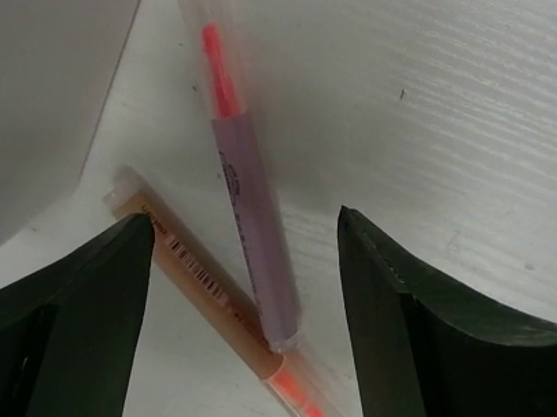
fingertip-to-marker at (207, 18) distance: 0.059 m.
